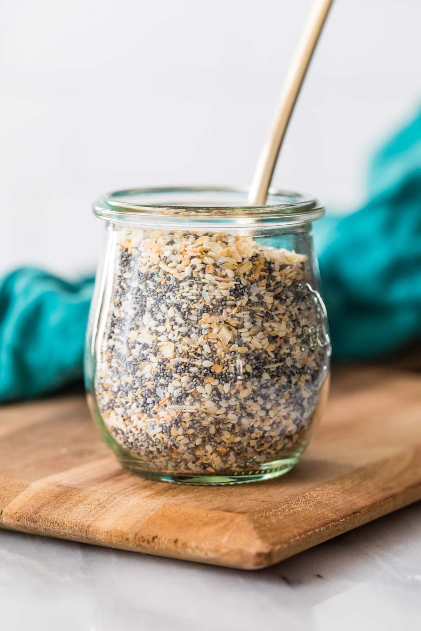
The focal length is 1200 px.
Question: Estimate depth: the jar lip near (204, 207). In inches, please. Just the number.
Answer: 13.2

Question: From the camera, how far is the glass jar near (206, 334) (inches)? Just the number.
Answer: 13.3

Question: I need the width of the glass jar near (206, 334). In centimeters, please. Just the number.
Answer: 6.9

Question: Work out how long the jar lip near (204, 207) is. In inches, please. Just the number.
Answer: 2.6

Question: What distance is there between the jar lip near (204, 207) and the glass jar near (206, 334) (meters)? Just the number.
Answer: 0.036

